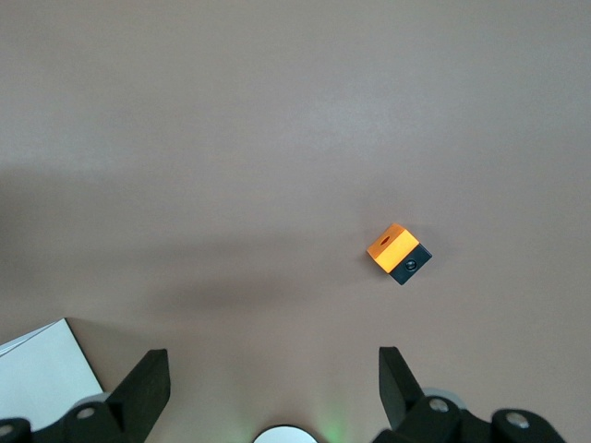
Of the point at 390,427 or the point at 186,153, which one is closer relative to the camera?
the point at 186,153

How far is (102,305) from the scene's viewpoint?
0.674 m

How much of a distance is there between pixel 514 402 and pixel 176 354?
669mm

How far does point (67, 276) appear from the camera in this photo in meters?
0.666

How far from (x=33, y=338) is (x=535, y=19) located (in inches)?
39.08

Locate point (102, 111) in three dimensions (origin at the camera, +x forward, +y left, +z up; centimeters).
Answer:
(62.2, 34.2, 19.6)

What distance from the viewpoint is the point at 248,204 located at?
0.644 metres

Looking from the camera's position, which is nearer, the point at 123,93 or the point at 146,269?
the point at 123,93

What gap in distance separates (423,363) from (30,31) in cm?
92.1

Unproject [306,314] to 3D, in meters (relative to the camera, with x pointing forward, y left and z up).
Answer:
(0.674, -0.016, -0.172)

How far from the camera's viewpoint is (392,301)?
669 millimetres

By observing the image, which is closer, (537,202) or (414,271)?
(414,271)

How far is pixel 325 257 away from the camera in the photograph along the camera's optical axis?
65.7 cm

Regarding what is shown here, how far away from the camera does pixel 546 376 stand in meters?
0.688

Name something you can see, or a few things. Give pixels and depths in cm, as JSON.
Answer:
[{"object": "cabinet", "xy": [42, 373], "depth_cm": 58.1}, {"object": "orange block", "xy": [398, 254], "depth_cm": 57.7}]

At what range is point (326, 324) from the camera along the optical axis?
0.677 metres

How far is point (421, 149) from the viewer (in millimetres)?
626

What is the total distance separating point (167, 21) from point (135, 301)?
0.502 meters
